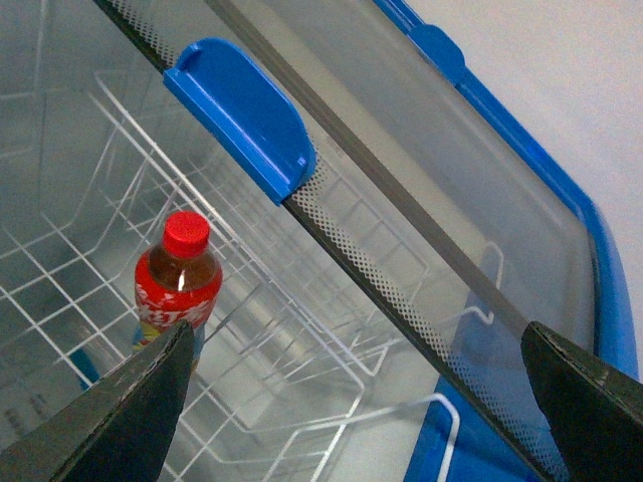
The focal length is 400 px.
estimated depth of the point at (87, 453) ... 0.063 m
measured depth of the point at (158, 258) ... 0.276 m
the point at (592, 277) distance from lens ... 0.336 m
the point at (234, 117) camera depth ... 0.192 m
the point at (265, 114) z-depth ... 0.184 m
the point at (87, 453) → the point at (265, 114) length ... 0.154 m
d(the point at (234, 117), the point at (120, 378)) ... 0.144 m
